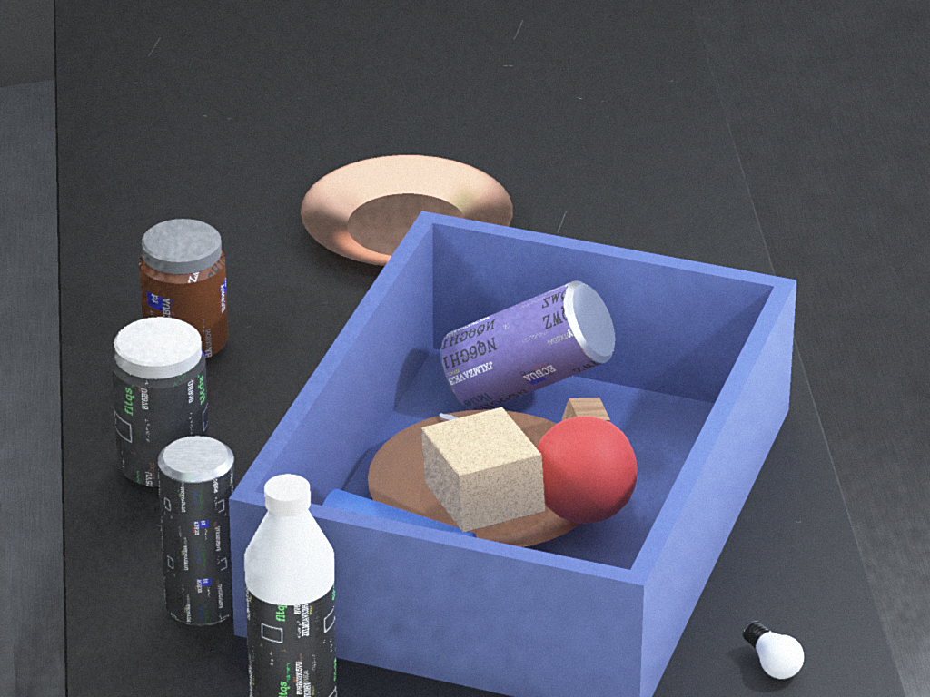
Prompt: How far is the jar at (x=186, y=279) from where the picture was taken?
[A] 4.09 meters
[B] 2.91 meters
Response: [B]

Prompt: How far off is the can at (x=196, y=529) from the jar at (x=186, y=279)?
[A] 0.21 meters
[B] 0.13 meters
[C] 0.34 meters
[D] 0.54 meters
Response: [C]

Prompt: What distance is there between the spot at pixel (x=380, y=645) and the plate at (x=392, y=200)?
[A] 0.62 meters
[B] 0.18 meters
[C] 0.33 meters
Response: [A]

